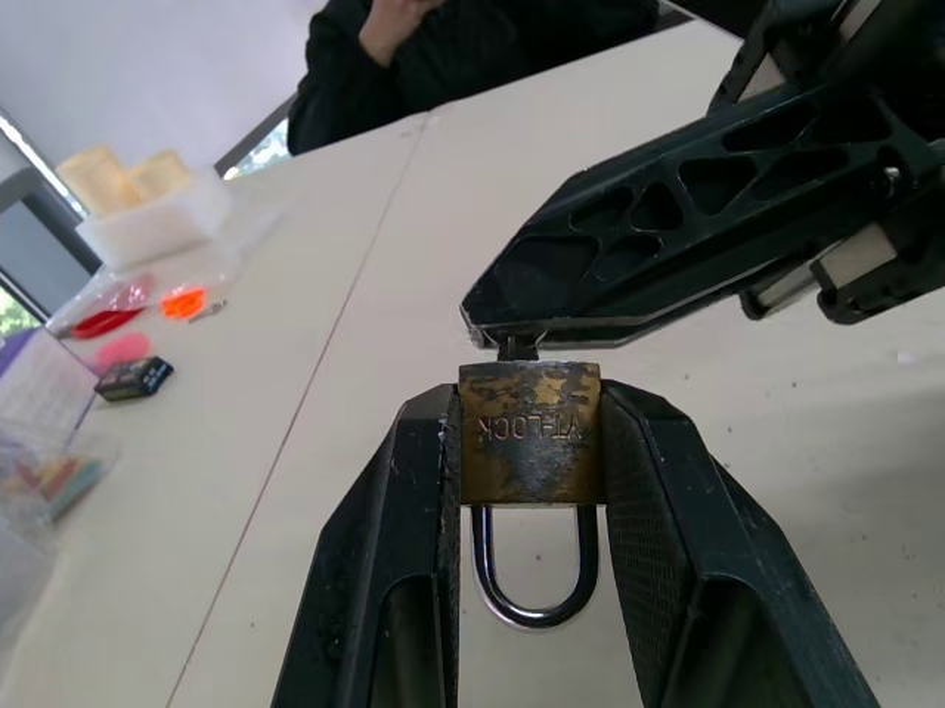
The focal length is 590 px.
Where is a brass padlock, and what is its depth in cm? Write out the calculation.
Location: (529, 412)
Opposite edges: (530, 361), (532, 503)
Apparent span = √((532 − 530)² + (503 − 361)²) = 142 px
Physical span ≈ 2.3 cm
Depth = focal length × physical span / apparent span = 590 × 2.3 / 142 = 9.6 cm
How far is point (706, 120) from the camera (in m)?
0.096
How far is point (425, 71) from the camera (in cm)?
87.0
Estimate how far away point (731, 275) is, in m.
0.093
